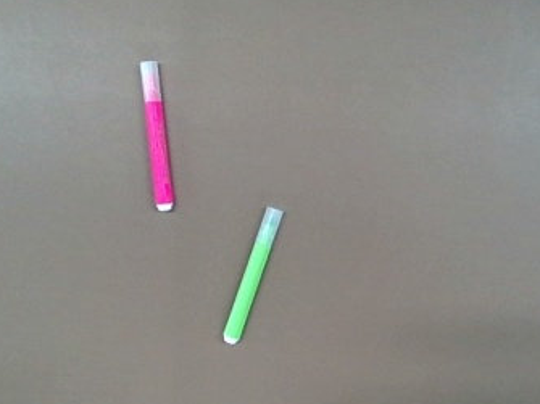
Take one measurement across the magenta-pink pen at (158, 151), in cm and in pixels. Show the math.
Actual size ≈ 13.4 cm
Endpoints: (148, 61), (165, 211)
Size in the image = sqrt((165 - 148)^2 + (211 - 61)^2) = 151 px
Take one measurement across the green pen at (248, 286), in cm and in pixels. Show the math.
Actual size ≈ 13.3 cm
Endpoints: (229, 343), (275, 207)
Size in the image = sqrt((275 - 229)^2 + (343 - 207)^2) = 144 px
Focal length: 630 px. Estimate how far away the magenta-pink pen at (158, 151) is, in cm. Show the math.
Distance = focal length * actual size / size in the image = 630 * 13.4 / 151 = 55.9 cm
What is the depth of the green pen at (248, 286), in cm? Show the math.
Distance = focal length * actual size / size in the image = 630 * 13.3 / 144 = 58.2 cm
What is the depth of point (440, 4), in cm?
54.9
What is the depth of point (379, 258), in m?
0.580
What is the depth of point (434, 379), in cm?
59.6
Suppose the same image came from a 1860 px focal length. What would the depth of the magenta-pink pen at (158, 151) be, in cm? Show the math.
Distance = focal length * actual size / size in the image = 1860 * 13.4 / 151 = 165.1 cm
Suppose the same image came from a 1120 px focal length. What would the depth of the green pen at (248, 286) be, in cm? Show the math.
Distance = focal length * actual size / size in the image = 1120 * 13.3 / 144 = 103.4 cm
